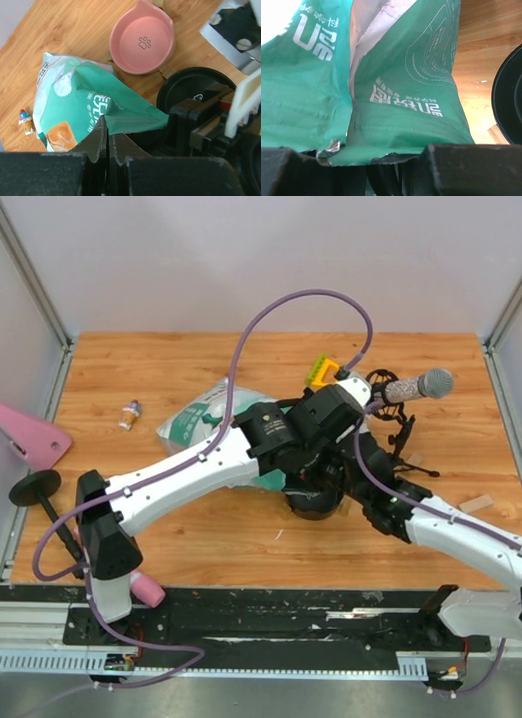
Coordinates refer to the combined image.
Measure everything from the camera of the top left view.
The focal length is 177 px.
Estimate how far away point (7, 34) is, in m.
0.594
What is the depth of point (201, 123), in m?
0.102
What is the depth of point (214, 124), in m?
0.101
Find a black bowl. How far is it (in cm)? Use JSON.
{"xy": [188, 81], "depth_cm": 31.7}
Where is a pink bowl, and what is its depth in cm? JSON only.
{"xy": [137, 57], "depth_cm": 36.1}
